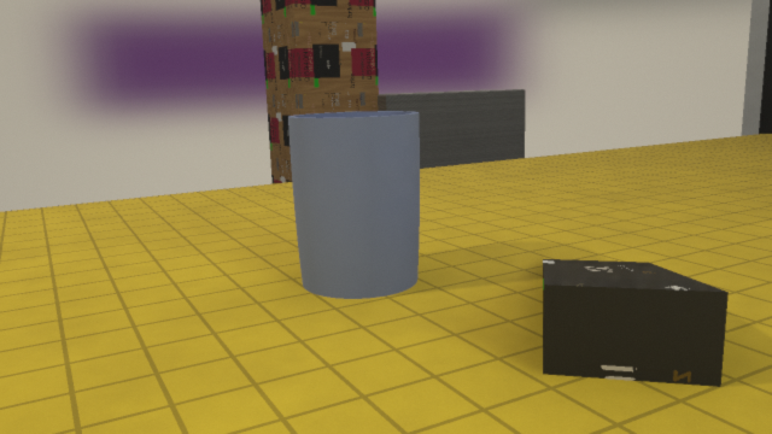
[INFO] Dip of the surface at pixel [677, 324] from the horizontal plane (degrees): 90 deg
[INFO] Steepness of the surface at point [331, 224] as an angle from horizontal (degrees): 88 deg
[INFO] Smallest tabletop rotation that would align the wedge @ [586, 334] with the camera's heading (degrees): 14 deg
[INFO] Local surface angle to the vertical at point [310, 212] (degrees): 2 deg
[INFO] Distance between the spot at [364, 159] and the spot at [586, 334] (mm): 136 mm
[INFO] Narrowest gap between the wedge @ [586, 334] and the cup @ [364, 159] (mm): 66 mm
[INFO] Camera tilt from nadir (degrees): 78 deg
